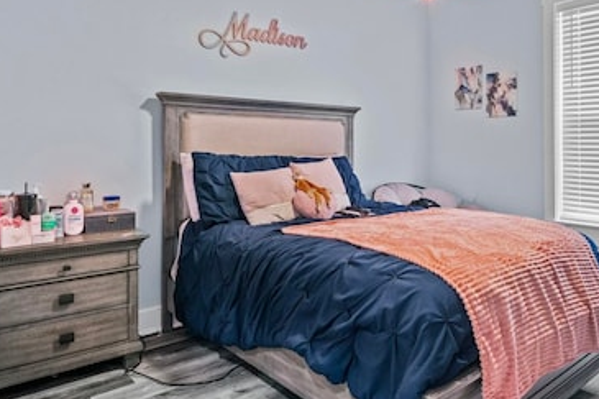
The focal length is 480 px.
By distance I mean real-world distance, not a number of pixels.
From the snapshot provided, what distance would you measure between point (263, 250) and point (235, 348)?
61cm

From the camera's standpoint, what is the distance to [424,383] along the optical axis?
5.13 ft

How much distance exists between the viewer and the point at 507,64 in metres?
3.96

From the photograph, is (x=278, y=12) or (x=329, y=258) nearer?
(x=329, y=258)

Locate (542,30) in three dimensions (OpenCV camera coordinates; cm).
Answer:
(200, -139, 365)

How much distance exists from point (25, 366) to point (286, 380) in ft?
3.95

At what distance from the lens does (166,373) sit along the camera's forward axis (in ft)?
8.92

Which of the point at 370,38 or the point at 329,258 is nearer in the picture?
the point at 329,258

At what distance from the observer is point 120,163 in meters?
3.11

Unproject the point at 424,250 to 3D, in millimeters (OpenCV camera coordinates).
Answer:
(522, 207, 1990)

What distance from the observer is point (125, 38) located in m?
3.06

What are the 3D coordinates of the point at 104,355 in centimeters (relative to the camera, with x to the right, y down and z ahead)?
(-95, 76, 267)

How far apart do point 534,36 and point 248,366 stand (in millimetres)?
3298

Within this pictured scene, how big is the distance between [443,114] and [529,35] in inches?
43.7

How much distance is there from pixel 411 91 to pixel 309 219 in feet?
7.29

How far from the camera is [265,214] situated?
2969 mm

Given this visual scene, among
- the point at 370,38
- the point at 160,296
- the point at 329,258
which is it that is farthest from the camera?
the point at 370,38

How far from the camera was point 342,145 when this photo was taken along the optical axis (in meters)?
3.98

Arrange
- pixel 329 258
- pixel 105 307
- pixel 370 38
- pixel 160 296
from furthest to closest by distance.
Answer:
1. pixel 370 38
2. pixel 160 296
3. pixel 105 307
4. pixel 329 258

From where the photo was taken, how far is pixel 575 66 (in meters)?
3.53

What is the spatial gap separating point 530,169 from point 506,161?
242mm

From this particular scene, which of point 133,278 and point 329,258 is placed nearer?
point 329,258

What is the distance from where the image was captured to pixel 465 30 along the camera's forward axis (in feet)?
14.1
